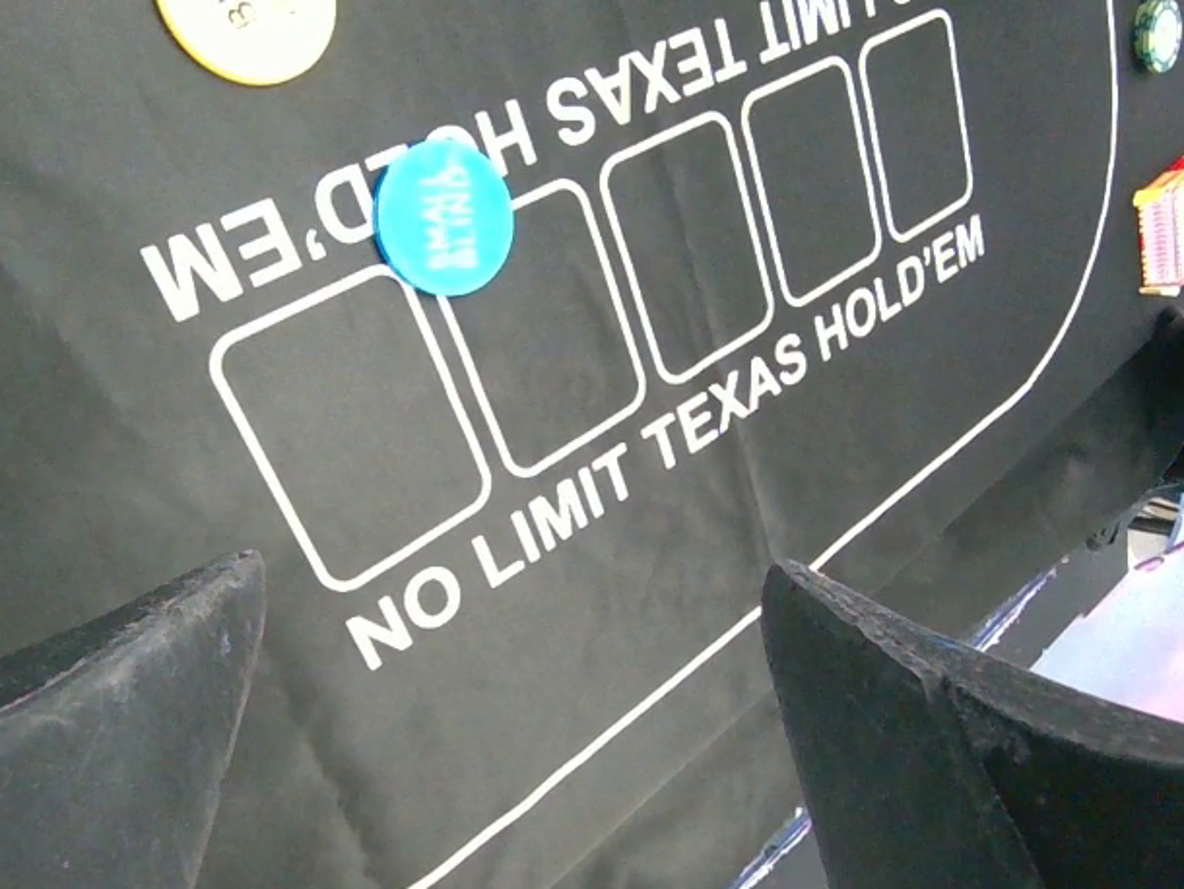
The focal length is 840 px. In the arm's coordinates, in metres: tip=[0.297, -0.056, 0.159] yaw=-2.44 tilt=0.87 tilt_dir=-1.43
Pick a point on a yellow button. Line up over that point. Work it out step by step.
Yellow button: at (255, 39)
Spot straight below the gripper: (275, 463)
Offset right in the image ≈ -0.003 m
Offset up in the image ≈ 0.124 m
Image right, in the arm's axes = (cos(yaw), sin(yaw)) = (cos(-2.44), sin(-2.44)) = (-0.764, -0.645)
Image up, in the arm's axes = (-sin(yaw), cos(yaw)) = (0.645, -0.764)
Move = offset right · image right + offset up · image up = -0.003 · (-0.764, -0.645) + 0.124 · (0.645, -0.764) = (0.082, -0.093) m
New position = tip + move = (0.297, -0.056) + (0.082, -0.093) = (0.379, -0.149) m
Distance to move = √(0.082² + (-0.093)²) = 0.124 m
Lined up before moving (within 0.02 m)? 0.124 ≥ 0.02, so no
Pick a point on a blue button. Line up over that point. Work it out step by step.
Blue button: at (443, 193)
Spot straight below the gripper: (275, 463)
Offset right in the image ≈ 0.057 m
Offset up in the image ≈ 0.086 m
Image right, in the arm's axes = (cos(yaw), sin(yaw)) = (cos(-2.44), sin(-2.44)) = (-0.764, -0.645)
Image up, in the arm's axes = (-sin(yaw), cos(yaw)) = (0.645, -0.764)
Move = offset right · image right + offset up · image up = 0.057 · (-0.764, -0.645) + 0.086 · (0.645, -0.764) = (0.012, -0.102) m
New position = tip + move = (0.297, -0.056) + (0.012, -0.102) = (0.309, -0.158) m
Distance to move = √(0.012² + (-0.102)²) = 0.103 m
Lined up before moving (within 0.02 m)? 0.103 ≥ 0.02, so no
